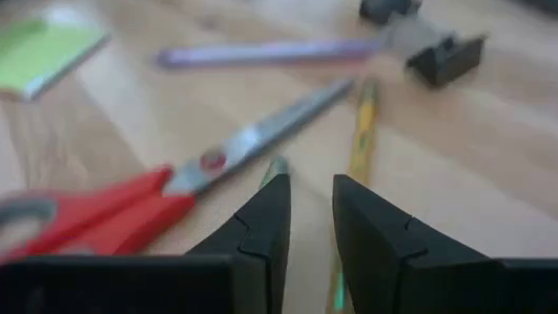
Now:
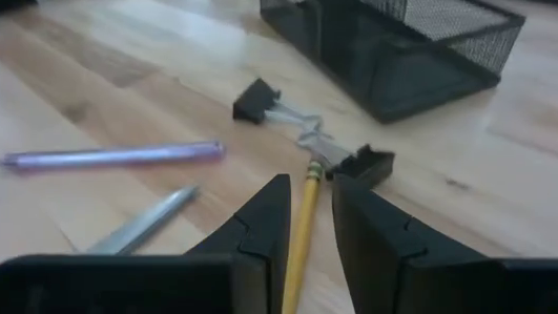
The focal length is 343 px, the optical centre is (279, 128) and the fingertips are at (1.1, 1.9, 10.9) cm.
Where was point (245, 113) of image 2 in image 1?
[370, 10]
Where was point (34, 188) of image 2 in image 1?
[189, 81]
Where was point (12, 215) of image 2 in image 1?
[175, 101]
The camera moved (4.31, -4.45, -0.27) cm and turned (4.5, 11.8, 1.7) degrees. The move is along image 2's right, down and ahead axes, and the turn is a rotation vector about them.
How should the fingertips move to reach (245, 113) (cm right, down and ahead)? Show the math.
In image 1: (370, 10)
Lens distortion: small
Corrected for the turn = (370, 10) rotated by (-4.5, -11.8, -1.7) degrees = (293, 41)
Disparity in y = 41 - 113 = -72 px
Pixels from centre = 41 - 128 = -87 px
Depth = (focal length * move down - pixels from centre * move ahead) / disparity = (343 * (-4.45) - (-87) * (-0.27)) / (-72) = (-1526.35 - 23.49) / (-72) = -1549.84 / (-72) = 21.5 cm
Right of the camera = (x - centre x) * depth / focal length = (245 - 279) * 21.5 / 343 = -2.1 cm
Down from the camera = (y - centre y) * depth / focal length = (113 - 128) * 21.5 / 343 = -0.9 cm
From the fingertips = (right, down, depth) - fingertips = (-2.1, -0.9, 21.5) - (1.1, 1.9, 10.9) = (-3.2, -2.8, 10.6) cm
Would the fingertips close on that exact spot? no
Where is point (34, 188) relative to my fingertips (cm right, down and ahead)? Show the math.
In image 1: (189, 81)
Lens distortion: small
Corrected for the turn = (189, 81) rotated by (-4.5, -11.8, -1.7) degrees = (108, 110)
Disparity in y = 110 - 188 = -78 px
Pixels from centre = 110 - 128 = -18 px
Depth = (focal length * move down - pixels from centre * move ahead) / disparity = (343 * (-4.45) - (-18) * (-0.27)) / (-78) = (-1526.35 - 4.86) / (-78) = -1531.21 / (-78) = 19.6 cm
Right of the camera ~ -14.3 cm
Down from the camera ~ 3.5 cm
From the fingertips = (right, down, depth) - fingertips = (-14.3, 3.5, 19.6) - (1.1, 1.9, 10.9) = (-15.4, 1.6, 8.7) cm
Would the fingertips close on that exact spot? no
